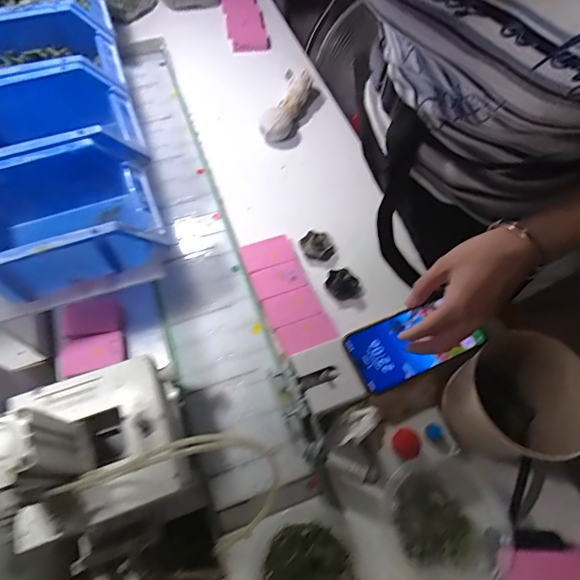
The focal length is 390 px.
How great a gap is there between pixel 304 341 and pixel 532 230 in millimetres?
266

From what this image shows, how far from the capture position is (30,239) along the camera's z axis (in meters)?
0.444

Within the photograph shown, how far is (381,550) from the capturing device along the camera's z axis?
38.3 cm

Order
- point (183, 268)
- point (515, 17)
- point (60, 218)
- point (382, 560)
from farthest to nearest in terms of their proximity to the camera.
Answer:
1. point (183, 268)
2. point (60, 218)
3. point (382, 560)
4. point (515, 17)

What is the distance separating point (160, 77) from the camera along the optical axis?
2.387 ft

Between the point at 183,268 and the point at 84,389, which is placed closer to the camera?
the point at 84,389

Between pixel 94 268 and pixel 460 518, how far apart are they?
450mm

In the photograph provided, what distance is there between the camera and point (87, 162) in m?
0.407

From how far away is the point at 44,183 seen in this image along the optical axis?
16.05 inches

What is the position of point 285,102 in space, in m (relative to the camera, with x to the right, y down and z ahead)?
(-0.008, -0.314, 0.667)

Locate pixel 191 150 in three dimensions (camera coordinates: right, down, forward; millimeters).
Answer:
(-164, -230, 648)

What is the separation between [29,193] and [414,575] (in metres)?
0.553

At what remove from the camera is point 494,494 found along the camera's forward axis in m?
0.408

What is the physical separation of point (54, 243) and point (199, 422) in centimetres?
24.0

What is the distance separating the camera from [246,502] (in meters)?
0.407

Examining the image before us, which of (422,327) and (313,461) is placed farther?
(313,461)

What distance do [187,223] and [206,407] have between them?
0.274 m

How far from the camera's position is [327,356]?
44.5 centimetres

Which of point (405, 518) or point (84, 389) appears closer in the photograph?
point (84, 389)

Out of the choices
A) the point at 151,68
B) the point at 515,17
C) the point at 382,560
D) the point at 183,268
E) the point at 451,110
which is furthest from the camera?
the point at 151,68

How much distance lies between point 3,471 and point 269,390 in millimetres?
267

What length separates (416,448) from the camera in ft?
1.291

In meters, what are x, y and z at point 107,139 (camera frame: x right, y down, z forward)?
(-0.194, -0.159, 0.413)
